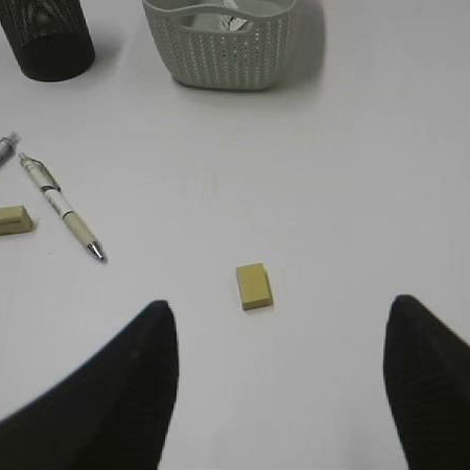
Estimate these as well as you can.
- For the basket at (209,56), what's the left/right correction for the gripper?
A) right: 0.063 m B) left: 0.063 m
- B)
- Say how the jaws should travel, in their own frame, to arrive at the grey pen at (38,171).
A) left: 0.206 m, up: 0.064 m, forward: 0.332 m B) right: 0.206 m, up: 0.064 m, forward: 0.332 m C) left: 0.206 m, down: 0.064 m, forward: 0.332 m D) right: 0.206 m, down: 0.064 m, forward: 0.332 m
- C)
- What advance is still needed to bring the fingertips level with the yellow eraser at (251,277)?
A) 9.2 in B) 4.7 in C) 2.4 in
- A)
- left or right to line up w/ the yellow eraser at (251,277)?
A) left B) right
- A)
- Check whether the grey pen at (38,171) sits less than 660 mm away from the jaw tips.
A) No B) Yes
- B)
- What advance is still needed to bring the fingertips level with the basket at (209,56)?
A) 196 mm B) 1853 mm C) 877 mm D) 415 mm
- D)
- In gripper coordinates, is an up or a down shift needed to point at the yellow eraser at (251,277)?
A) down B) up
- A)
